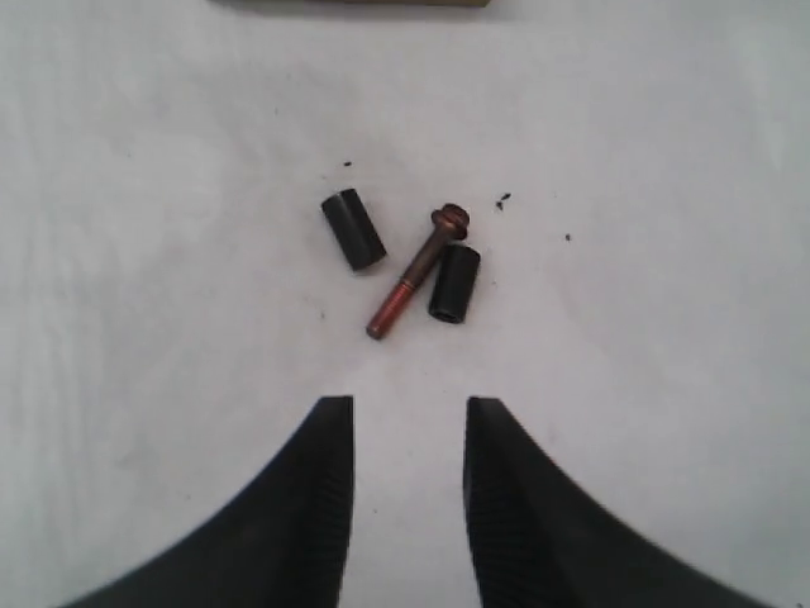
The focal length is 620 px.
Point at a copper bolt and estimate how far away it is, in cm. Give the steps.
Location: (451, 221)
Opposite edges: (367, 325), (461, 209)
Apparent span = sqrt((461 - 367)^2 + (325 - 209)^2) = 149 px
Actual span ≈ 7.0 cm
Distance from the camera = focal length * actual span / apparent span = 620 * 7.0 / 149 = 29.1 cm
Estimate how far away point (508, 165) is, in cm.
32.9
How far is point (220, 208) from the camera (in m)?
0.272
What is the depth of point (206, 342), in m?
0.257
